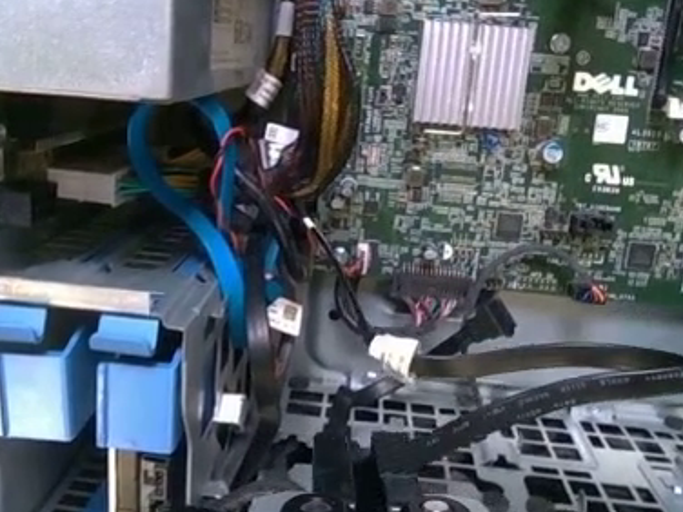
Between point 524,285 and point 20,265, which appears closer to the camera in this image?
point 20,265

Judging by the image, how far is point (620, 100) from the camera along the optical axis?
298 mm

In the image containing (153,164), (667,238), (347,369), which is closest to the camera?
(153,164)

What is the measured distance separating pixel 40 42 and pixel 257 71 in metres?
0.125

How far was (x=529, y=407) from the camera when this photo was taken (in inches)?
8.28

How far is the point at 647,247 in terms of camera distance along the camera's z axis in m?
0.315

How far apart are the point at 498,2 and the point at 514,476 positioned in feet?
0.620

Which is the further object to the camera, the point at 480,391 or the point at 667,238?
the point at 480,391

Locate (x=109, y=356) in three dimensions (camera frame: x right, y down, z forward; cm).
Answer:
(-6.4, 2.8, 19.5)

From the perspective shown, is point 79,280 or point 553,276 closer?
point 79,280

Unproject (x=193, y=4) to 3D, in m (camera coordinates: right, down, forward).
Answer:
(-0.036, -0.061, 0.172)

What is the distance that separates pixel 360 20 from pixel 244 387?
0.505ft

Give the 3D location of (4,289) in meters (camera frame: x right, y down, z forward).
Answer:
(-0.090, 0.009, 0.188)

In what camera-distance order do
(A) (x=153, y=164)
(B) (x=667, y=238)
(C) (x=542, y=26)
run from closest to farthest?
(A) (x=153, y=164)
(C) (x=542, y=26)
(B) (x=667, y=238)

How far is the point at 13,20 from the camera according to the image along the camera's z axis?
0.159m

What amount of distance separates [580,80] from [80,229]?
0.669 ft

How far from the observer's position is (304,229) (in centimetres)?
26.2

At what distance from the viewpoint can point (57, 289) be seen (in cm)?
18.8

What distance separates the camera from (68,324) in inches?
7.81

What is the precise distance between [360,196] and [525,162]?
0.071 metres

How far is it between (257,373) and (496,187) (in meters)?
0.142

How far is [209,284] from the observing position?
0.223 metres

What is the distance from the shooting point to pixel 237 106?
0.287 m
